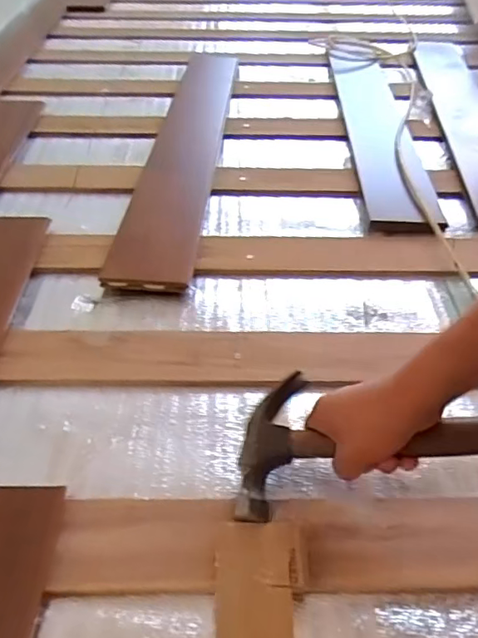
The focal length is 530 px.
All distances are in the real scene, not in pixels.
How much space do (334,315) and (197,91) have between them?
790mm

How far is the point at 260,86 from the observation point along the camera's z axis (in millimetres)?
1254

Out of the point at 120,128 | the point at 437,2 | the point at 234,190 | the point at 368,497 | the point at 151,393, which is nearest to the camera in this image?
the point at 368,497

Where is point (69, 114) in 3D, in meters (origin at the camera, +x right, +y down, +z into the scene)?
(-0.372, -0.448, 1.137)

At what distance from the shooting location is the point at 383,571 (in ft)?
1.56

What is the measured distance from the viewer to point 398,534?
1.629 ft

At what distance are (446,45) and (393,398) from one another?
1399 millimetres

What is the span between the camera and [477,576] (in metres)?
0.48

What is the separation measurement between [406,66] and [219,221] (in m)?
0.83

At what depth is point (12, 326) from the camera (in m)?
0.68

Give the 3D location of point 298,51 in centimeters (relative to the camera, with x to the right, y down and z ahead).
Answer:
(15.7, -71.8, 140.4)

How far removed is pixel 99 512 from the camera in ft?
1.64

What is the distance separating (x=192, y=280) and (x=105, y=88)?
734mm

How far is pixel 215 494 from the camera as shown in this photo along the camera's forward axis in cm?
52.4

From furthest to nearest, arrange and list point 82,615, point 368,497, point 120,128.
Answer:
point 120,128
point 368,497
point 82,615

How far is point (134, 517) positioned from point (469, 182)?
0.84m

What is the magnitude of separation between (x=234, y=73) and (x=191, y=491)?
3.514 ft

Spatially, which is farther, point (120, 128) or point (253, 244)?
point (120, 128)

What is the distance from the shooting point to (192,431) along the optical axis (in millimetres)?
577

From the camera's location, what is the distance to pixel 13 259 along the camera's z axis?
755 mm

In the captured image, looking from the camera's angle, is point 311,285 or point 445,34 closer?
point 311,285

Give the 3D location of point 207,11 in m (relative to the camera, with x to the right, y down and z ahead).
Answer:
(-0.102, -0.976, 1.647)

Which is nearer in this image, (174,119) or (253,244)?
(253,244)
